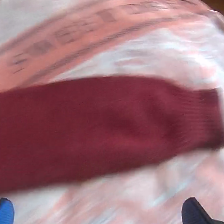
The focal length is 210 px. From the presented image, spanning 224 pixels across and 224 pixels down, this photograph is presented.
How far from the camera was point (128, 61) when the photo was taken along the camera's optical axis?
26.9 cm

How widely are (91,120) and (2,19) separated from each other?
0.346 m

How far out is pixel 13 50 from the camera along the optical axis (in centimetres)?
31.3

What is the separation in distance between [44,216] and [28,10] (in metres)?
0.391

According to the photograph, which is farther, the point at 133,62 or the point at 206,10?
the point at 206,10

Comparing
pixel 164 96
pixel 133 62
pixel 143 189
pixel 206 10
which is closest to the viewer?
pixel 143 189

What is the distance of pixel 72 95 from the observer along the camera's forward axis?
0.794ft

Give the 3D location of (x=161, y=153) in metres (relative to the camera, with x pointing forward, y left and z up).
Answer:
(0.201, -0.050, -0.041)

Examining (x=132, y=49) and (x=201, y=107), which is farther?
(x=132, y=49)

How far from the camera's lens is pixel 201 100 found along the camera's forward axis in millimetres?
223

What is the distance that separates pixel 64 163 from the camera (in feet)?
0.666

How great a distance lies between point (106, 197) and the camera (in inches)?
7.42

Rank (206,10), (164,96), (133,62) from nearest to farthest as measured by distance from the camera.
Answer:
(164,96) < (133,62) < (206,10)

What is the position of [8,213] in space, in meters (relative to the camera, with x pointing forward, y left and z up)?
(0.092, 0.057, -0.055)

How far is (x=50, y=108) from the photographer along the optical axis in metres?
0.237

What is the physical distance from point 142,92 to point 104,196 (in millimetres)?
121

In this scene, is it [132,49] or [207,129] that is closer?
[207,129]

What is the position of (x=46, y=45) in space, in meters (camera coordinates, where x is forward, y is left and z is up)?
(0.305, 0.102, 0.110)

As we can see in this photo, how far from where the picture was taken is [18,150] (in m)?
0.216

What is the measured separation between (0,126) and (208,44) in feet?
1.025

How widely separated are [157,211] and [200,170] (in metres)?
0.061

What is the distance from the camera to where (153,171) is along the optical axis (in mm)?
197

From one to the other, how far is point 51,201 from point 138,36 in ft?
0.816
